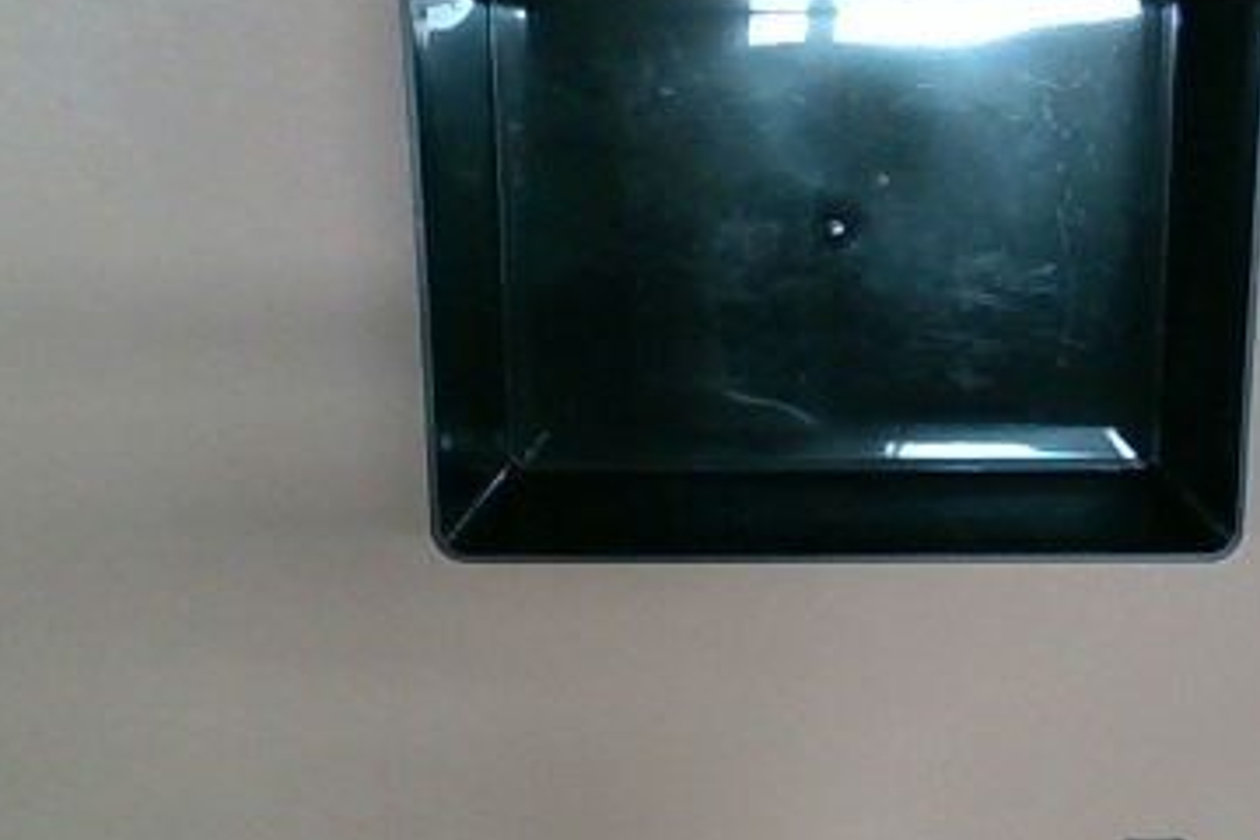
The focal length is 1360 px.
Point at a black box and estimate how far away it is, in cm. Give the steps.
Location: (841, 523)
Endpoints: (418, 245), (1254, 245)
Size in the image = 1254 - 418 = 836 px
Real size ≈ 33.4 cm
Distance = focal length × real size / size in the image = 1360 × 33.4 / 836 = 54.3 cm
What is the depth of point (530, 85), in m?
0.607
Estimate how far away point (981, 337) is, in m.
0.628
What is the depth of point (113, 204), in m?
0.618
